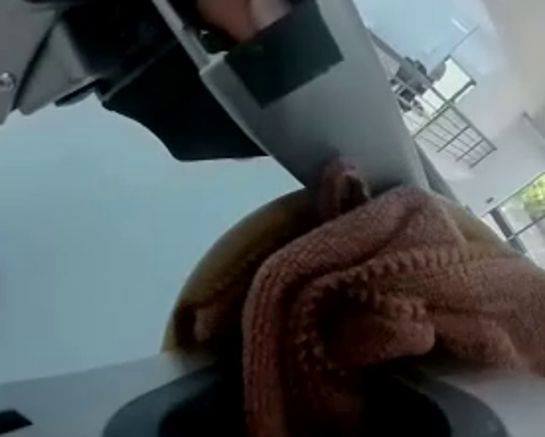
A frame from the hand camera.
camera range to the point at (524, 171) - 514 cm
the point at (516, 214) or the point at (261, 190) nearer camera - the point at (261, 190)
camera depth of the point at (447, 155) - 520 cm
